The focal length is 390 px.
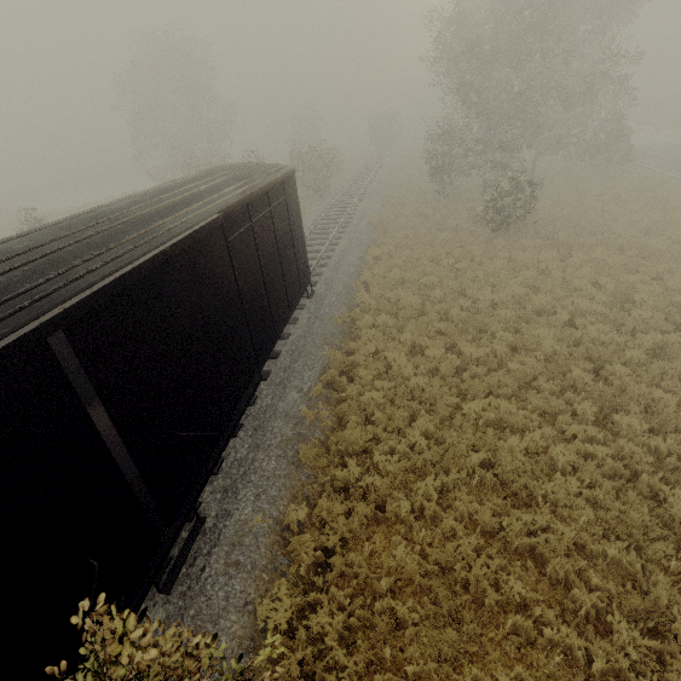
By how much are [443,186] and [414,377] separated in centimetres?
1883

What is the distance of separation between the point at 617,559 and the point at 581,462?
1.78 metres

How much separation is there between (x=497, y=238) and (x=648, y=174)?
744 inches

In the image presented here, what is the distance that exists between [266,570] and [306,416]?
3516 mm

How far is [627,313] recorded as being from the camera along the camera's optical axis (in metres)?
12.4

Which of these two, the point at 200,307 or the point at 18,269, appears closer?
the point at 18,269

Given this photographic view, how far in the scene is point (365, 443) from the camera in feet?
29.1

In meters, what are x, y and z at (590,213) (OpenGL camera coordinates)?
(13.88, 7.04, -21.18)

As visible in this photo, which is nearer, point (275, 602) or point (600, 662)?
point (600, 662)

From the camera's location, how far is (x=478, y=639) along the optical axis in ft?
18.1

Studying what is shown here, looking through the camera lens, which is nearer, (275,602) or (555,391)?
(275,602)

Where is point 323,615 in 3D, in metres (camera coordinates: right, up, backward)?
(-0.25, -4.17, -5.97)

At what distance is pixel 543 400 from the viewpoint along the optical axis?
30.0ft

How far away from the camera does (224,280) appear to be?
23.7ft

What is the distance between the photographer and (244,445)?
339 inches

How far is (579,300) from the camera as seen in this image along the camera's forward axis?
12.8m

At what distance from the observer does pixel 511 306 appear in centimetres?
1297

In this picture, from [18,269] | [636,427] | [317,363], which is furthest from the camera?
[317,363]

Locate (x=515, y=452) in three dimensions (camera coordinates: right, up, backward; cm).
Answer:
(361, -231, -798)

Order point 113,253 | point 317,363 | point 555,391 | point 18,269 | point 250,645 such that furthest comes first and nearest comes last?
point 317,363
point 555,391
point 250,645
point 113,253
point 18,269

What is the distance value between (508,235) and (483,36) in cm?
1261

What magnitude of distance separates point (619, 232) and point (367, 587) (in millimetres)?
20018

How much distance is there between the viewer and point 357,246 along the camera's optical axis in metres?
20.1
